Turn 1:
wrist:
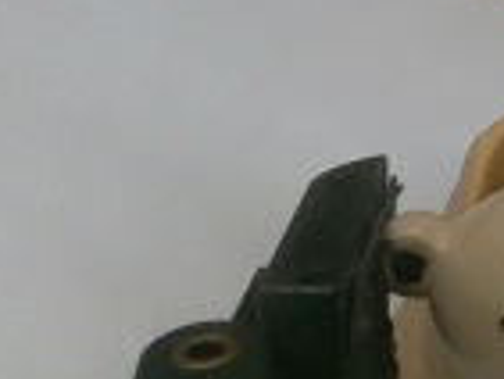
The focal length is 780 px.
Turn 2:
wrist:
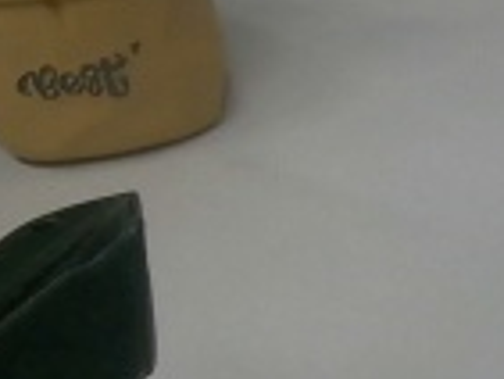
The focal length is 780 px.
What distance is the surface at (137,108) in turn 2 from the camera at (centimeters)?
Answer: Around 26.3cm
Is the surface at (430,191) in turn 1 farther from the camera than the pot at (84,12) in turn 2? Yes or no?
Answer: No
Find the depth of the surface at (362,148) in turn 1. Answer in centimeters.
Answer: Around 21.8cm
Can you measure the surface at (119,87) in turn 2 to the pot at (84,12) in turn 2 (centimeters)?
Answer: Around 2.6cm
